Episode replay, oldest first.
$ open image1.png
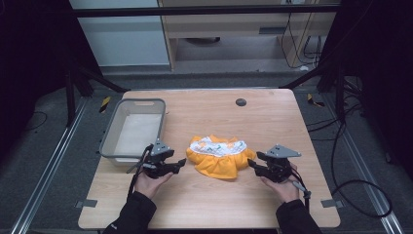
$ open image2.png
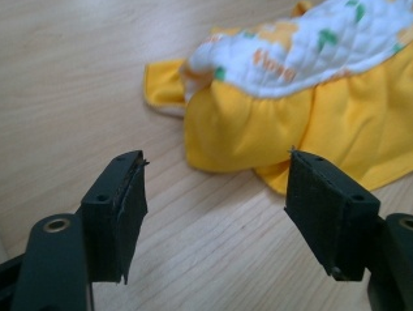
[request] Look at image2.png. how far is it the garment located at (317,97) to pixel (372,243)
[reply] 0.107 m.
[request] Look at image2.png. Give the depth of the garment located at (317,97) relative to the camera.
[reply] 0.163 m.
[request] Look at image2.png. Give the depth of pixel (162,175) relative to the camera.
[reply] 0.171 m.
